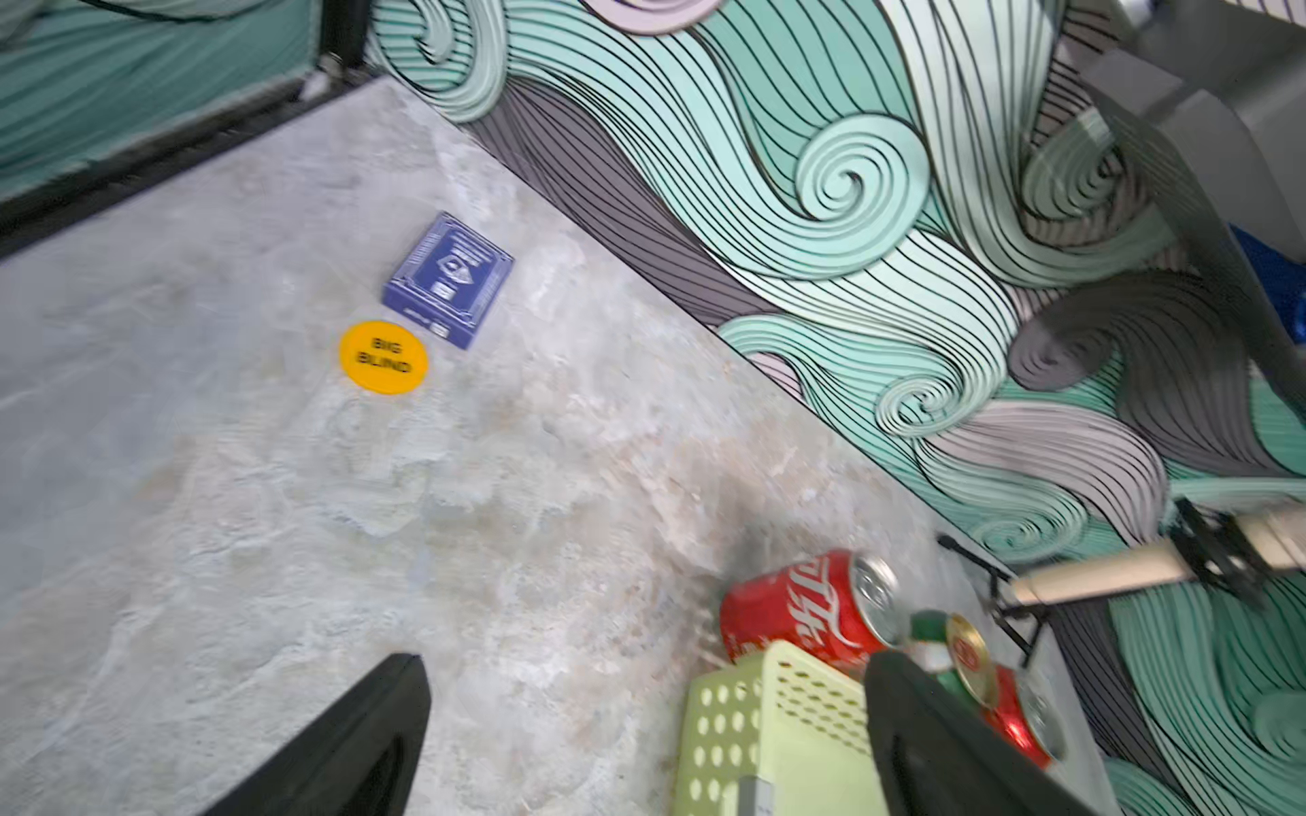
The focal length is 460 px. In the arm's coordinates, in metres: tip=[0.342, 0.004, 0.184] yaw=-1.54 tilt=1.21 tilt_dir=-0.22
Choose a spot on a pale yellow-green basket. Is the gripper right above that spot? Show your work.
Pale yellow-green basket: pixel (809, 715)
Spot straight below the gripper: (429, 745)
Error right in the picture ≈ 0.235 m
Error up in the picture ≈ 0.023 m
Picture right, in the arm's axes = (cos(yaw), sin(yaw)) = (cos(-1.54), sin(-1.54)) = (0.031, -1.000)
Picture up, in the arm's axes = (-sin(yaw), cos(yaw)) = (1.000, 0.031)
Move = error right · picture right + error up · picture up = 0.235 · (0.031, -1.000) + 0.023 · (1.000, 0.031) = (0.030, -0.234) m
New position = tip + move = (0.342, 0.004) + (0.030, -0.234) = (0.372, -0.230) m
Distance to move = √(0.030² + (-0.234)²) = 0.236 m
Lined up (within 0.02 m)? 0.236 ≥ 0.02, so no
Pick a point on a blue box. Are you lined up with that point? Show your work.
Blue box: pixel (442, 290)
Spot straight below the gripper: (429, 745)
Error right in the picture ≈ -0.064 m, ignoring height (the point only appears right of the landing spot because of the viewpoint)
Error up in the picture ≈ 0.234 m
Picture right, in the arm's axes = (cos(yaw), sin(yaw)) = (cos(-1.54), sin(-1.54)) = (0.031, -1.000)
Picture up, in the arm's axes = (-sin(yaw), cos(yaw)) = (1.000, 0.031)
Move = error right · picture right + error up · picture up = -0.064 · (0.031, -1.000) + 0.234 · (1.000, 0.031) = (0.232, 0.071) m
New position = tip + move = (0.342, 0.004) + (0.232, 0.071) = (0.574, 0.075) m
Distance to move = √(0.232² + 0.071²) = 0.243 m
Lined up (within 0.02 m)? 0.243 ≥ 0.02, so no
